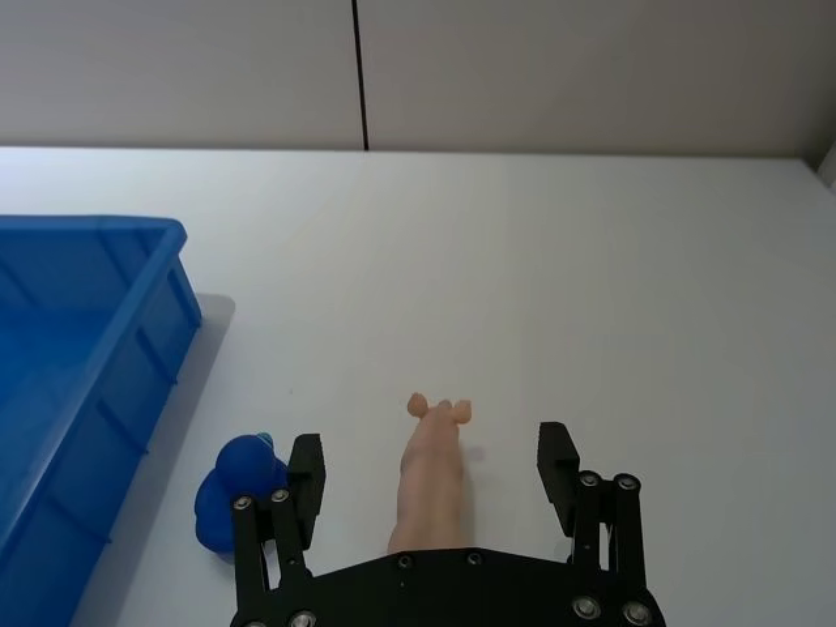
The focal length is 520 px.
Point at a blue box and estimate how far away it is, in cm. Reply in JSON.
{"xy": [99, 312], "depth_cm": 34.8}
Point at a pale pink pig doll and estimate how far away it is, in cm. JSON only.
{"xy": [431, 497], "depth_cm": 22.1}
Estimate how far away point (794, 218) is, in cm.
43.3
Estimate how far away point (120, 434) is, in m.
0.257
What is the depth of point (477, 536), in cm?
25.1
